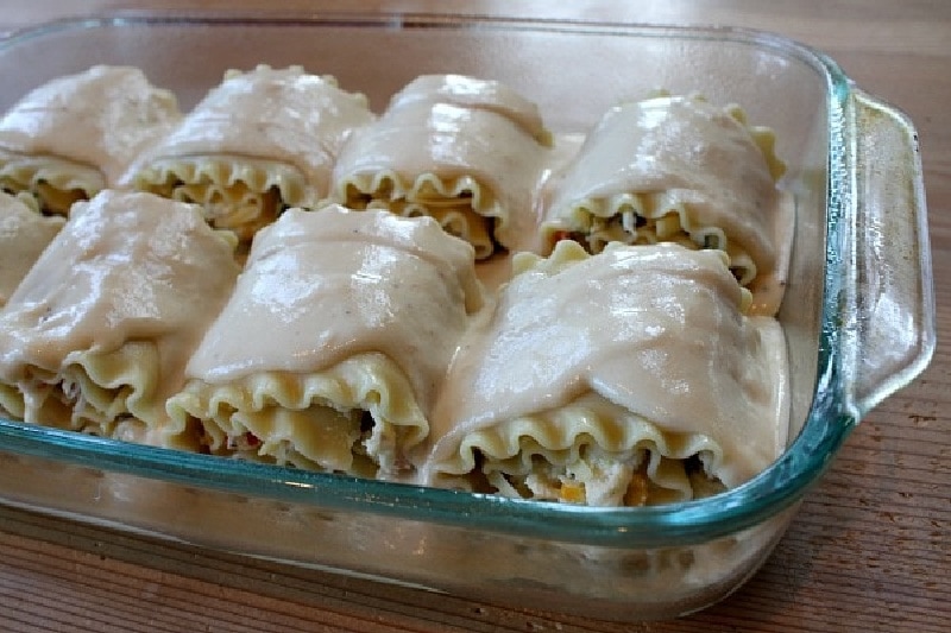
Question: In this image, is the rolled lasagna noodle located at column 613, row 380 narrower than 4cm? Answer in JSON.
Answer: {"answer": false}

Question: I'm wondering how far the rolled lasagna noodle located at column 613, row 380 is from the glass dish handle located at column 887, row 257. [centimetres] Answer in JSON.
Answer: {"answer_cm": 7.3}

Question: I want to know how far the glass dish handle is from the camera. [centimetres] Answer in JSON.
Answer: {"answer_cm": 31.9}

